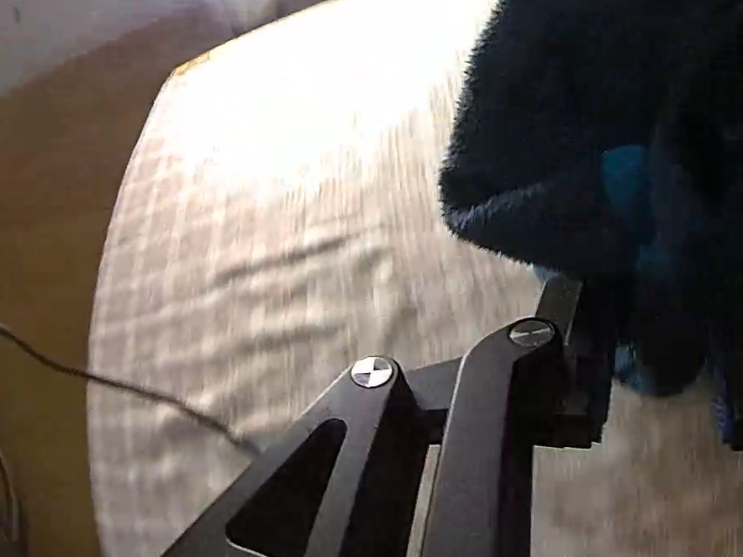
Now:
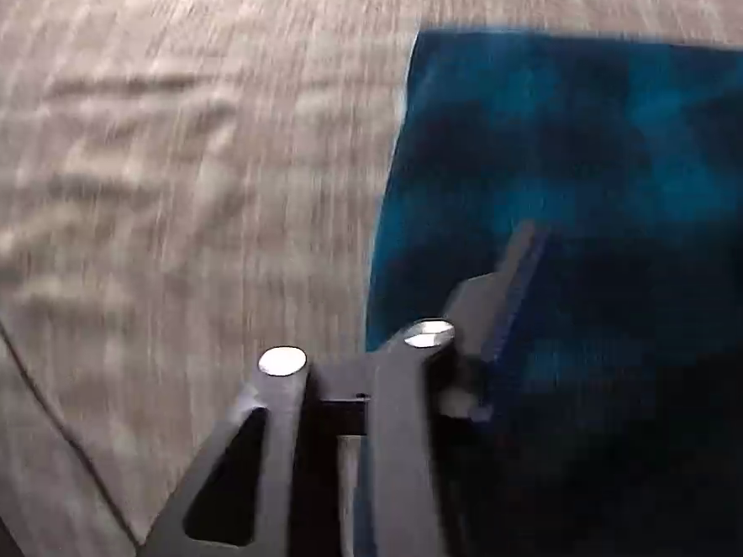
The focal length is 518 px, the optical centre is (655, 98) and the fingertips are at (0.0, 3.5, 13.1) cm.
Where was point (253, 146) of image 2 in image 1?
[411, 270]
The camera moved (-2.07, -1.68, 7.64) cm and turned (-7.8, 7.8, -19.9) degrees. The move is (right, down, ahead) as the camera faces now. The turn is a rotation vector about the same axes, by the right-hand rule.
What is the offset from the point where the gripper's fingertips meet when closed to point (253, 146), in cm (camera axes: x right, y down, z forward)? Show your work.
Match in image 1: (411, 270)
Lens distortion: noticeable, but triangulation still works here
Without the rotation = (411, 270) rotated by (7.8, -7.8, 19.9) degrees = (291, 97)
Parallax in y = 97 - 146 = -49 px
Pixels from centre = 97 - 98 = -1 px
Depth = (focal length * move down - pixels from centre * move ahead) / parallax = (518 * (-1.68) - (-1) * 7.64) / (-49) = (-870.24 - (-7.64)) / (-49) = -862.6 / (-49) = 17.6 cm
Right of the camera: about -17.7 cm
Down from the camera: about 2.1 cm
From the fingertips = (right, down, depth) - fingertips = (-17.7, 2.1, 17.6) - (0.0, 3.5, 13.1) = (-17.7, -1.4, 4.5) cm
Between the fingers? no
